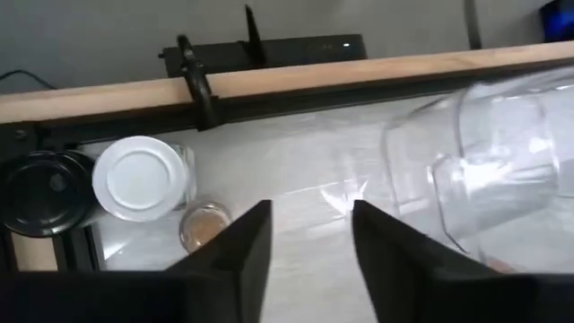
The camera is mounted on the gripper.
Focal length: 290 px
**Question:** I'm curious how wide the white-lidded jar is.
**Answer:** Best guess: 0.044 meters.

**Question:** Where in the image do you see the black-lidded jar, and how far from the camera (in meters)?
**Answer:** (46,192), 0.143 meters

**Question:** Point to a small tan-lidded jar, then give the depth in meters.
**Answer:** (205,225), 0.243 meters

